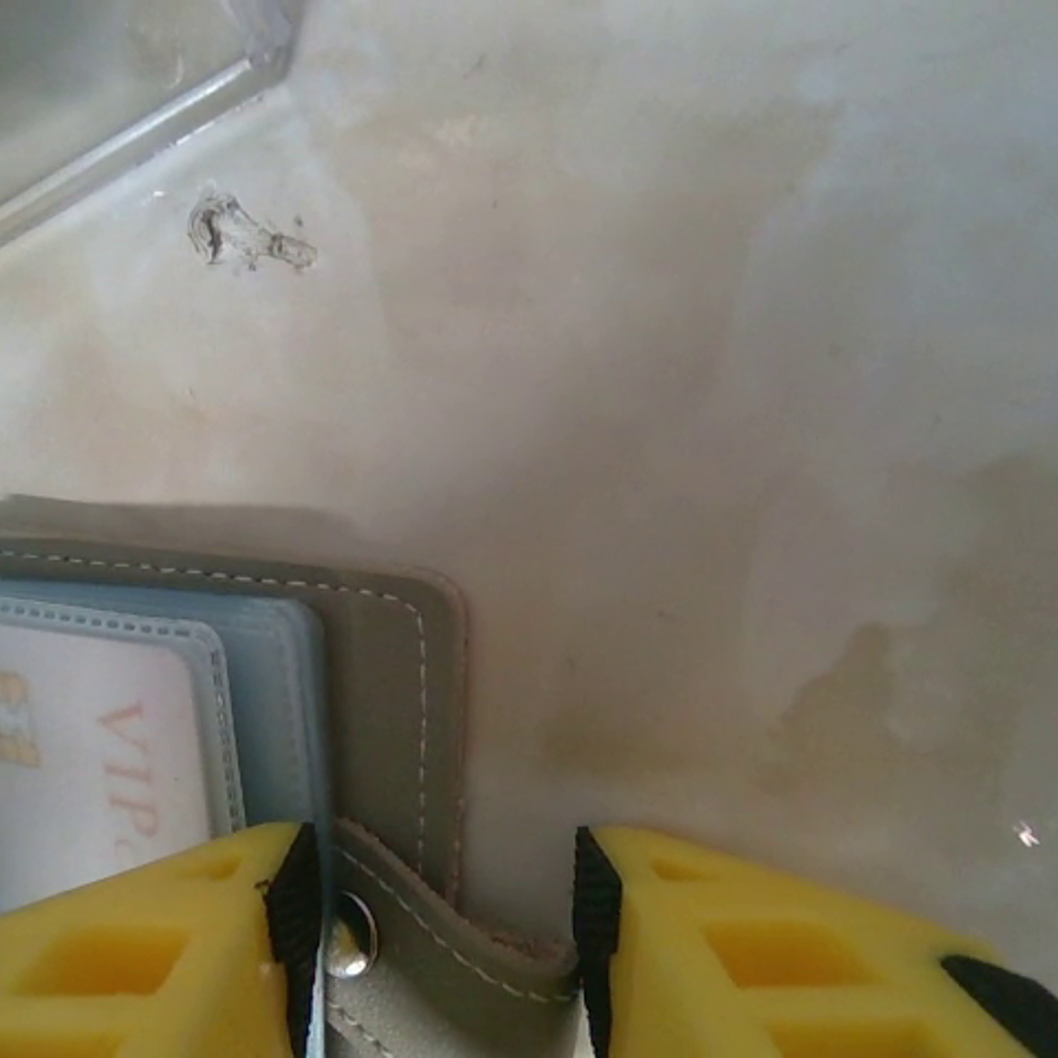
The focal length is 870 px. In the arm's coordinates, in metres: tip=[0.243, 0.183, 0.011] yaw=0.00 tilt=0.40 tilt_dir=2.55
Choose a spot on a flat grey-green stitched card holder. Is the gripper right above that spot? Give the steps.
Flat grey-green stitched card holder: at (402, 684)
Going straight down, the gripper lands at: (460, 850)
Offset right in the image ≈ -0.007 m
Offset up in the image ≈ 0.019 m
Image right, in the arm's axes = (cos(yaw), sin(yaw)) = (cos(0.00), sin(0.00)) = (1.000, 0.000)
Image up, in the arm's axes = (-sin(yaw), cos(yaw)) = (0.000, 1.000)
Move = offset right × image right + offset up × image up = -0.007 × (1.000, 0.000) + 0.019 × (0.000, 1.000) = (-0.007, 0.019) m
New position = tip + move = (0.243, 0.183) + (-0.007, 0.019) = (0.236, 0.202) m
Length of the move = √((-0.007)² + 0.019²) = 0.02025 m
Lined up (within 0.02 m)? 0.02025 ≥ 0.02, so no
